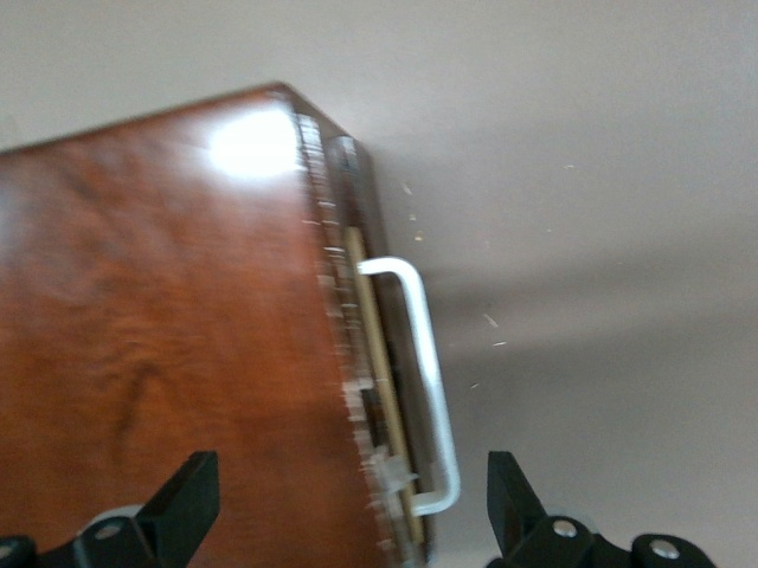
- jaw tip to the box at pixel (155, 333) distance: 12.6cm
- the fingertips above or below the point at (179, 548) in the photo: above
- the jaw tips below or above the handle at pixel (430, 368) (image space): below
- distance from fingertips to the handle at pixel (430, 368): 11.7cm
